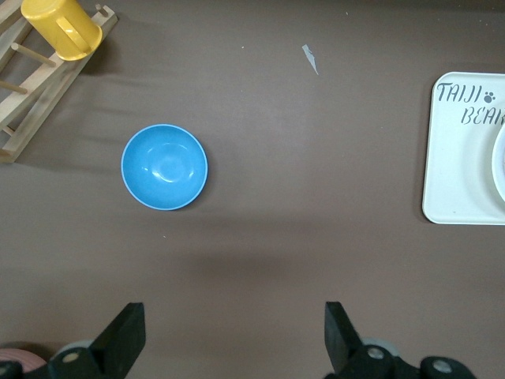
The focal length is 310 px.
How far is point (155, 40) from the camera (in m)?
0.511
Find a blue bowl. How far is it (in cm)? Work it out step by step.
Location: (163, 161)
Opposite edges: (121, 166), (207, 166)
Size in the image = 207 - 121 = 86 px
True size ≈ 13.3 cm
Depth = focal length × true size / size in the image = 310 × 13.3 / 86 = 47.9 cm
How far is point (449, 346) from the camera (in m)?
0.581
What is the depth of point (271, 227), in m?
0.548
